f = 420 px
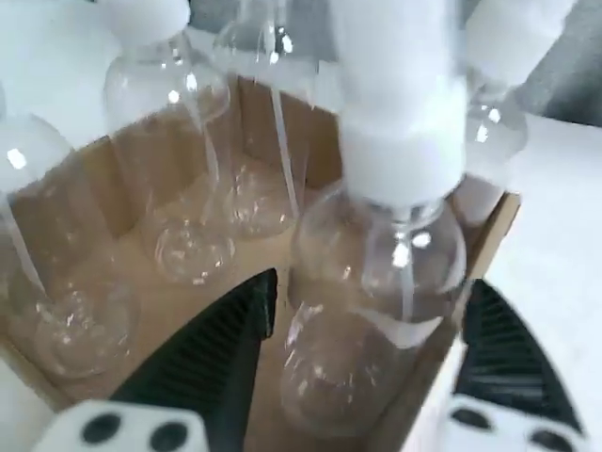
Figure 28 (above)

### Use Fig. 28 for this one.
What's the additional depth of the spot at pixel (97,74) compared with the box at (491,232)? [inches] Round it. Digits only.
6

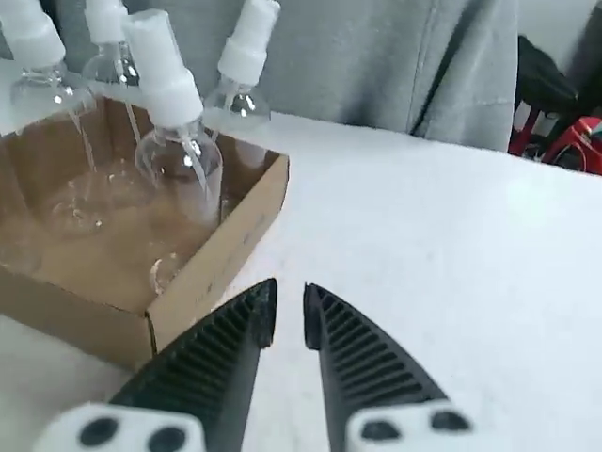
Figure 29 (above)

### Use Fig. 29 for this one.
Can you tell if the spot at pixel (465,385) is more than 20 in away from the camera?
no

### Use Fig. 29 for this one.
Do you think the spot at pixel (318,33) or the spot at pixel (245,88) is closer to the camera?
spot at pixel (245,88)

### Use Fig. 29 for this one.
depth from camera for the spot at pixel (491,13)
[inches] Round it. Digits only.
14

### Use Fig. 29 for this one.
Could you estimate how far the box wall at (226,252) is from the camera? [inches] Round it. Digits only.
9

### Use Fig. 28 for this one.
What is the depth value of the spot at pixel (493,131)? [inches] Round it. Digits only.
5

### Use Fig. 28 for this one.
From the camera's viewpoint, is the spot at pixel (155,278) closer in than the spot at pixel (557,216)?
yes

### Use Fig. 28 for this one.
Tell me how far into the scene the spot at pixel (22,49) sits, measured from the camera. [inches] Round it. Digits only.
13

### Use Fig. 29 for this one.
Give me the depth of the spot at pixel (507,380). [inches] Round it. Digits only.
9

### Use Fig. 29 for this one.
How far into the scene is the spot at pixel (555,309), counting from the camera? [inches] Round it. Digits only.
11

